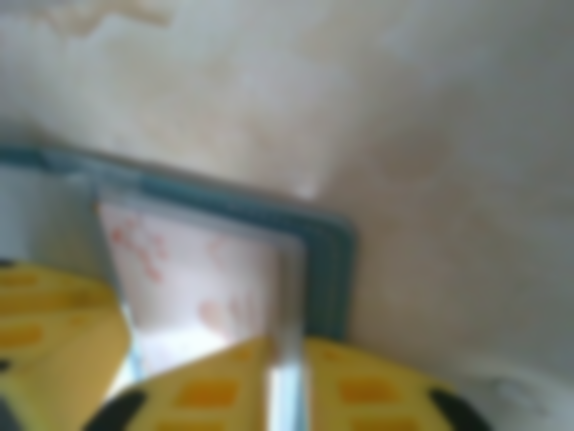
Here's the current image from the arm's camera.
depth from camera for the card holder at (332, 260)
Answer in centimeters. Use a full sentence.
In this image, the depth of the card holder at (332, 260) is roughly 7.7 cm.

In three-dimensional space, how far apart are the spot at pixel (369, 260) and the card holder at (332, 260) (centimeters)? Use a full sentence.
distance from the spot at pixel (369, 260) to the card holder at (332, 260) is roughly 0.8 cm

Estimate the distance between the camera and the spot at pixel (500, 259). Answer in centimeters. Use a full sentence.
The camera is separated from the spot at pixel (500, 259) by 6.2 cm.

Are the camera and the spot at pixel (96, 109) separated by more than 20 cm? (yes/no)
No

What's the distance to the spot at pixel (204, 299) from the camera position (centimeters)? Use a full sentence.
By my estimate, the spot at pixel (204, 299) is 9.6 cm from the camera.

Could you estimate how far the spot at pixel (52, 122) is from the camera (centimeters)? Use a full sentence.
The camera sees the spot at pixel (52, 122) at a depth of 10.5 cm.

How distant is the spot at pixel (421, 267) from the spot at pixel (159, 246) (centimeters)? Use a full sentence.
The segment joining the spot at pixel (159, 246) and the spot at pixel (421, 267) has a length of 6.5 cm.

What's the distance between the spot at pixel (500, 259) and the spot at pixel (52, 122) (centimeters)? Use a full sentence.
The direct distance between the spot at pixel (500, 259) and the spot at pixel (52, 122) works out to 12.2 cm.

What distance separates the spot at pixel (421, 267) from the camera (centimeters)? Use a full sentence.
Looking through the camera, the spot at pixel (421, 267) is about 7.0 cm away.

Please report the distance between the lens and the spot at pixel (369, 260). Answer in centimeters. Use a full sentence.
The distance between the camera and the spot at pixel (369, 260) comes out to 7.5 cm.

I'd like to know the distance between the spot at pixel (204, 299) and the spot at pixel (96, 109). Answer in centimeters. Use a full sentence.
Between the spot at pixel (204, 299) and the spot at pixel (96, 109), the distance is 5.8 cm.

